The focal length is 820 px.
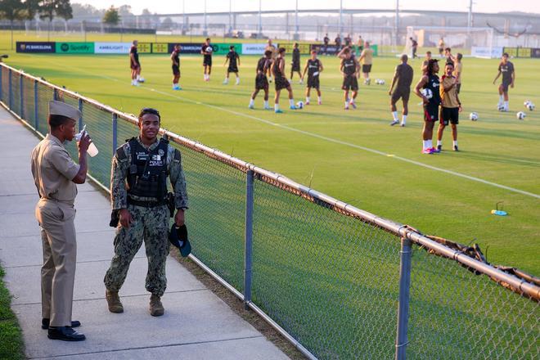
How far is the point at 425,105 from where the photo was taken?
18000mm

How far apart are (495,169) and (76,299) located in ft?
34.2

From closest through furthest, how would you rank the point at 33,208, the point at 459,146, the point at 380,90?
the point at 33,208 → the point at 459,146 → the point at 380,90

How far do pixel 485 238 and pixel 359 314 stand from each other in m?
3.82

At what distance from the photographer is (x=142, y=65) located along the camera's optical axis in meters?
51.5

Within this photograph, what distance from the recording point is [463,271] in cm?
849

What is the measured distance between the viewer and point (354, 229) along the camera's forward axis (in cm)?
958

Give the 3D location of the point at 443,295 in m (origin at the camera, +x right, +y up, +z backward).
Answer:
(1.69, -1.13, -8.04)

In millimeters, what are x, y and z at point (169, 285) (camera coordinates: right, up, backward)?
(-1026, -1077, -8438)

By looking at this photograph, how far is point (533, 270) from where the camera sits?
9.12 meters

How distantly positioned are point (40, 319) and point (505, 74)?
22939 millimetres

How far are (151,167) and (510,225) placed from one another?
243 inches

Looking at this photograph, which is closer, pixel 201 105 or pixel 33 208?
pixel 33 208

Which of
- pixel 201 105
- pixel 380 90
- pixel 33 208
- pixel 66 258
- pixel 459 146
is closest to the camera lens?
pixel 66 258

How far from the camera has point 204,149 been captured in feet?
28.0

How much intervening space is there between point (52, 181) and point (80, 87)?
88.9 feet

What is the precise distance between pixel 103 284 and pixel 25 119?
15.2 metres

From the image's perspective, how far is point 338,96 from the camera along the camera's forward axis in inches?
1262

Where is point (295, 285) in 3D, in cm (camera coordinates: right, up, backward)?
(25, -101, -787)

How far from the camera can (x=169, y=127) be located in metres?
21.5

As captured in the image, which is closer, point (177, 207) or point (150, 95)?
point (177, 207)

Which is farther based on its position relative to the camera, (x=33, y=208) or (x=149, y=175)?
(x=33, y=208)

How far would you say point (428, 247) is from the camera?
16.5 feet
